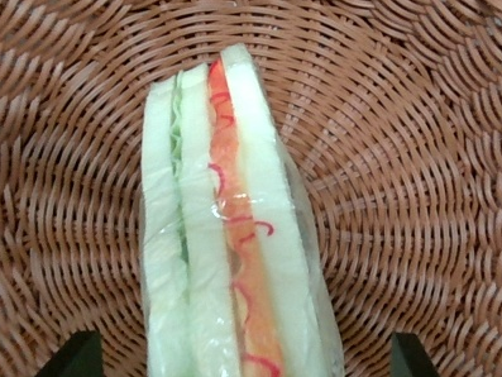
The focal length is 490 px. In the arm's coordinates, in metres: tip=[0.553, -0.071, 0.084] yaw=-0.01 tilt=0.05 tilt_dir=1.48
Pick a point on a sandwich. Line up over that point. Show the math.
Sandwich: pixel (233, 280)
Going straight down, the gripper lands at: (250, 340)
Error right in the image ≈ -0.003 m
Error up in the image ≈ 0.028 m
Image right, in the arm's axes = (cos(yaw), sin(yaw)) = (cos(-0.01), sin(-0.01)) = (1.000, -0.010)
Image up, in the arm's axes = (-sin(yaw), cos(yaw)) = (0.010, 1.000)
Move = error right · image right + error up · image up = -0.003 · (1.000, -0.010) + 0.028 · (0.010, 1.000) = (-0.003, 0.028) m
New position = tip + move = (0.553, -0.071) + (-0.003, 0.028) = (0.550, -0.043) m
Distance to move = √((-0.003)² + 0.028²) = 0.028 m
Lined up to begin with (within 0.02 m)? 0.028 ≥ 0.02, so no
